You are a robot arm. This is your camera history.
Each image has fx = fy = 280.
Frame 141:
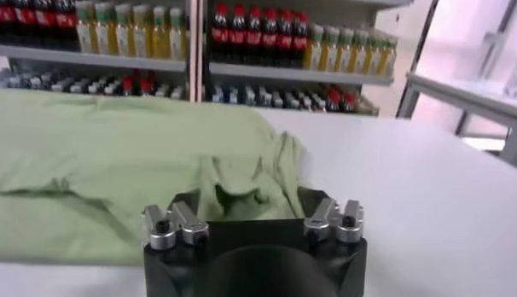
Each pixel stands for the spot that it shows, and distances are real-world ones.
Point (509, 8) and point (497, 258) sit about 246.8 centimeters from each other.
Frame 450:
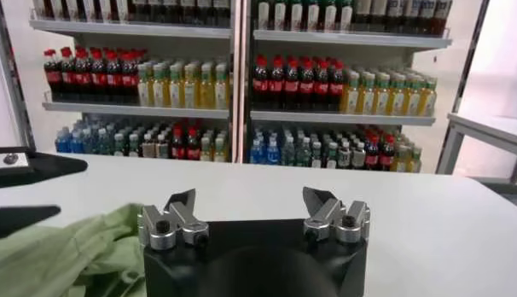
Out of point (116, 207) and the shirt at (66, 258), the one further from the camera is point (116, 207).
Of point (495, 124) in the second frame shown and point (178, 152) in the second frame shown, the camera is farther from point (178, 152) in the second frame shown.
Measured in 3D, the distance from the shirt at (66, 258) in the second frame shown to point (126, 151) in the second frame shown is 125.7 centimeters.
